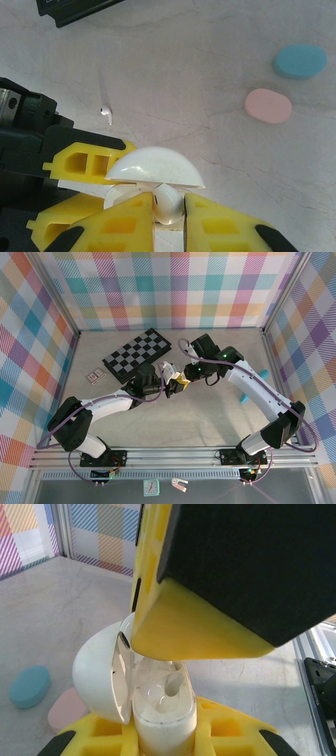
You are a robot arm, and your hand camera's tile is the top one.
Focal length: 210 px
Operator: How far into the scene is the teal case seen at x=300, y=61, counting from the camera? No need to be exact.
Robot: 0.27m
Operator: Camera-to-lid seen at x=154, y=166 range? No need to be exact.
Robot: 0.09m
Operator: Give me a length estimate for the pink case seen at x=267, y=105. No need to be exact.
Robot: 0.06m
